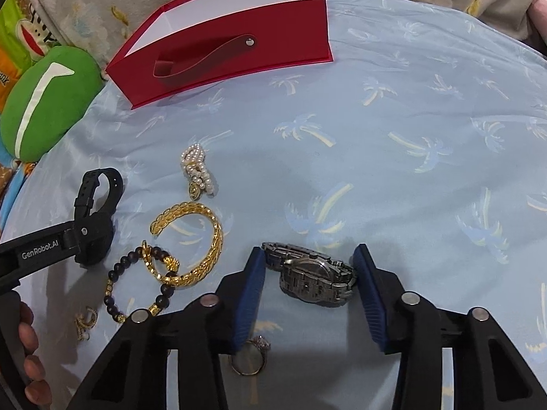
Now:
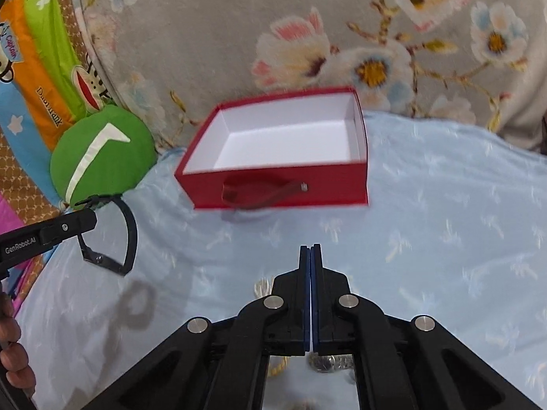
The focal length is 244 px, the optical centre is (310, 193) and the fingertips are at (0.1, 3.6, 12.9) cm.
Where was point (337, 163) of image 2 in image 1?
[287, 2]
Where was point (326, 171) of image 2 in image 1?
[275, 15]
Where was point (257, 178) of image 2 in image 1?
[194, 45]
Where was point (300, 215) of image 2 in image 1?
[248, 79]
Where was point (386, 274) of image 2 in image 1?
[368, 117]
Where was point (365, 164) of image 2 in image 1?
[322, 3]
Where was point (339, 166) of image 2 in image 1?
[289, 3]
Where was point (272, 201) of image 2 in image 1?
[214, 68]
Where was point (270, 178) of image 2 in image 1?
[210, 41]
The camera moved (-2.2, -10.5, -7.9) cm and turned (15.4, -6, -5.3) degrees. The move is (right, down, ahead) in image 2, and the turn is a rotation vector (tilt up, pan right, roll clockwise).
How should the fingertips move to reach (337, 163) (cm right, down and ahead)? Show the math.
Match in image 1: (287, 2)
Lens distortion: too large to triangulate
Depth by eye ≈ 33.3 cm
Right of the camera = (x − centre x) × depth ÷ focal length = (337 − 310) × 33.3 ÷ 244 = 3.7 cm
Down from the camera = (y − centre y) × depth ÷ focal length = (163 − 193) × 33.3 ÷ 244 = -4.1 cm
From the fingertips = (right, down, depth) − fingertips = (3.7, -4.1, 33.3) − (0.1, 3.6, 12.9) = (3.6, -7.7, 20.4) cm
Between the fingers? no
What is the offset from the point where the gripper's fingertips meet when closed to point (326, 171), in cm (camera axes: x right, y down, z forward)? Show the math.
Match in image 1: (275, 15)
Lens distortion: too large to triangulate
Depth by eye ≈ 34.6 cm
Right of the camera = (x − centre x) × depth ÷ focal length = (326 − 310) × 34.6 ÷ 244 = 2.3 cm
Down from the camera = (y − centre y) × depth ÷ focal length = (171 − 193) × 34.6 ÷ 244 = -3.1 cm
From the fingertips = (right, down, depth) − fingertips = (2.3, -3.1, 34.6) − (0.1, 3.6, 12.9) = (2.2, -6.7, 21.7) cm
Between the fingers? no
